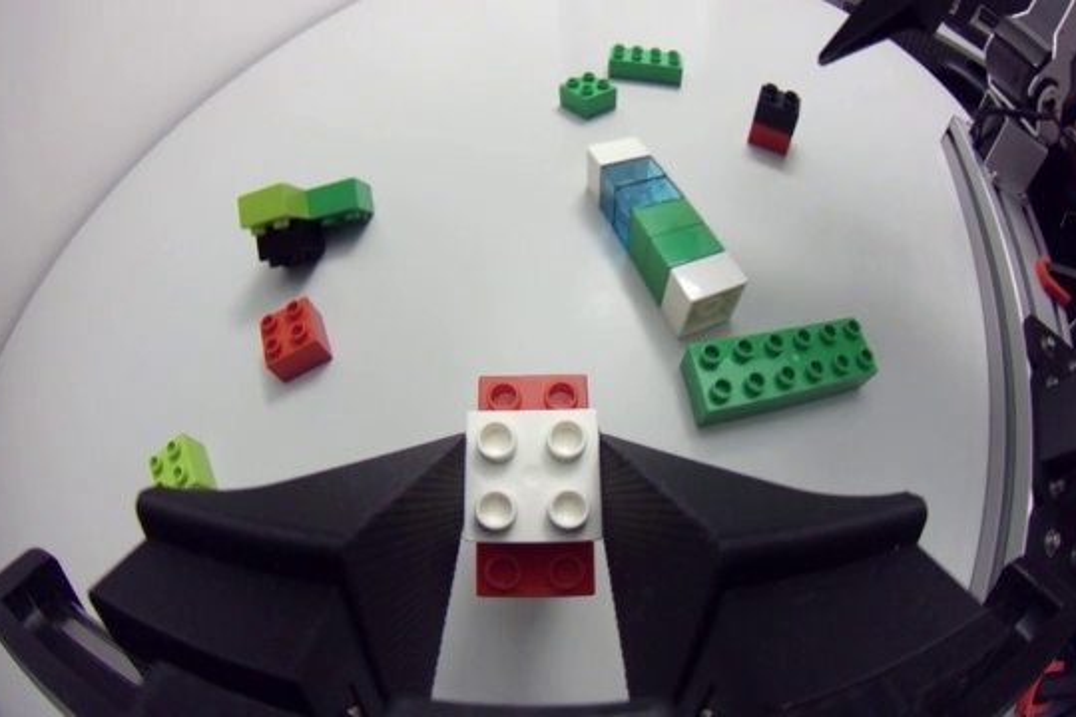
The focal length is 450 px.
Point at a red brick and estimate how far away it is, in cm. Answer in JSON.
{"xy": [533, 391], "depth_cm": 12.5}
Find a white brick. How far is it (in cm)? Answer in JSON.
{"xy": [535, 488], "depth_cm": 9.6}
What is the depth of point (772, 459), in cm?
17.1
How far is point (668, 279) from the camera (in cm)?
19.5
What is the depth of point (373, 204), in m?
0.278
